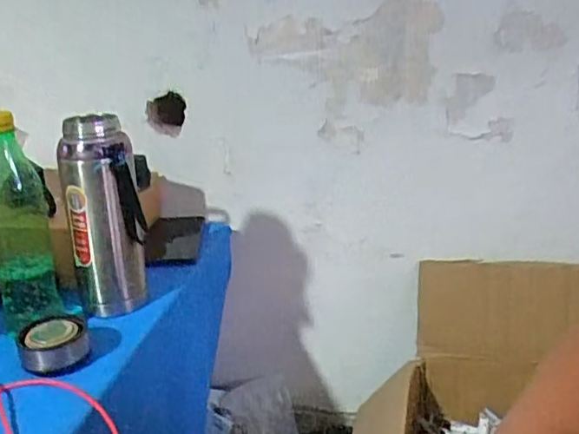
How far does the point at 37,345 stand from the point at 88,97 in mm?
493

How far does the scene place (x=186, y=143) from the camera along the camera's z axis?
3.109 ft

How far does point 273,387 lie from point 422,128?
0.470 meters

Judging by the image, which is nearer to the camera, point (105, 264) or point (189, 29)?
point (105, 264)

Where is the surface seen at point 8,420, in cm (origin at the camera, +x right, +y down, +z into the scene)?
(-23.5, 17.0, 50.6)

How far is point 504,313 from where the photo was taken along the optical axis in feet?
2.954

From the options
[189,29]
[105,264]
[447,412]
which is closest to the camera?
[105,264]

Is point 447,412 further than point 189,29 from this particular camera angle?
Yes

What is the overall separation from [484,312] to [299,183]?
326mm

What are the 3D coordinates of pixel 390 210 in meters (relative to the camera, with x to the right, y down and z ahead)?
(0.147, -0.010, 0.907)

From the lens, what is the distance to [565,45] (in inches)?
31.68

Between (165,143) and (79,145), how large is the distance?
319mm

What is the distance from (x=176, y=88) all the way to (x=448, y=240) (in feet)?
1.505

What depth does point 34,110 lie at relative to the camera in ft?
3.384

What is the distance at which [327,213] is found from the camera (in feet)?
3.037

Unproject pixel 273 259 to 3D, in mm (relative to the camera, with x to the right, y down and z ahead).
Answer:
(-24, 65, 946)

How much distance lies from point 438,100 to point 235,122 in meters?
0.290

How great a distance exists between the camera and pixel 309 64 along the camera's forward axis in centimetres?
88.2

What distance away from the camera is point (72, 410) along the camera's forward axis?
1.718 feet

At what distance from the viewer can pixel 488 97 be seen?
0.838 m

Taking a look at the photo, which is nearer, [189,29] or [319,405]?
[189,29]

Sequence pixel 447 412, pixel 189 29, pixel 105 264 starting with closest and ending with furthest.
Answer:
pixel 105 264
pixel 189 29
pixel 447 412

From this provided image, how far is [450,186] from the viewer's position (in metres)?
0.881
